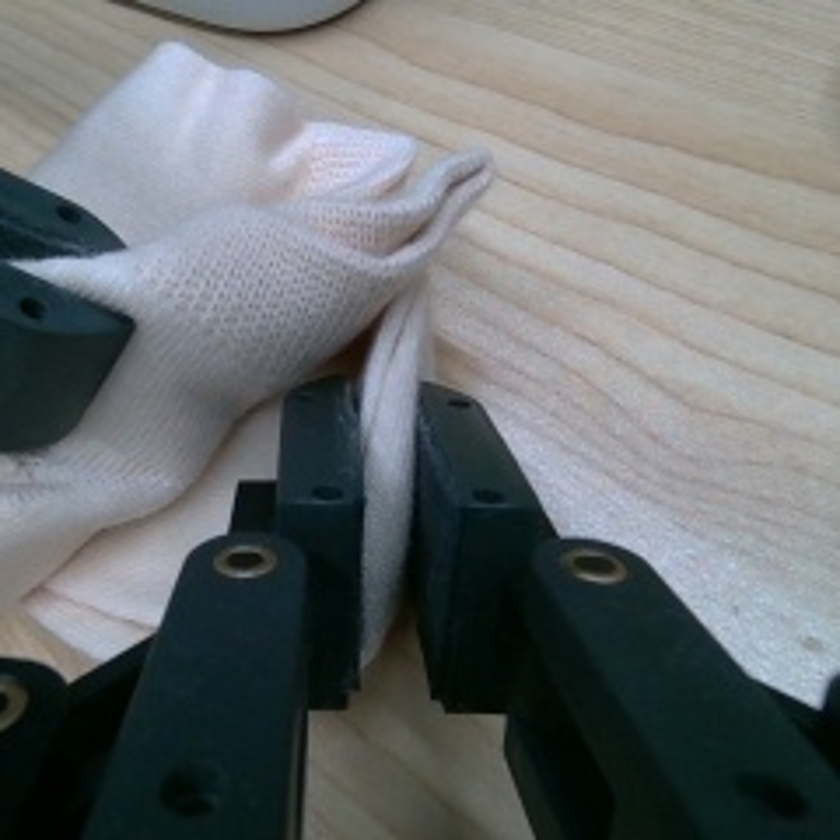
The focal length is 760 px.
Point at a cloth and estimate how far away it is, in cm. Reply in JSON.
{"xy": [267, 215], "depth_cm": 8.6}
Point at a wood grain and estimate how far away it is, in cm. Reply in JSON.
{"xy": [750, 341], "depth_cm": 11.8}
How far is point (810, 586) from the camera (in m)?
0.099
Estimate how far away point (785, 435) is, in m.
0.110
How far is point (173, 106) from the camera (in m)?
0.104
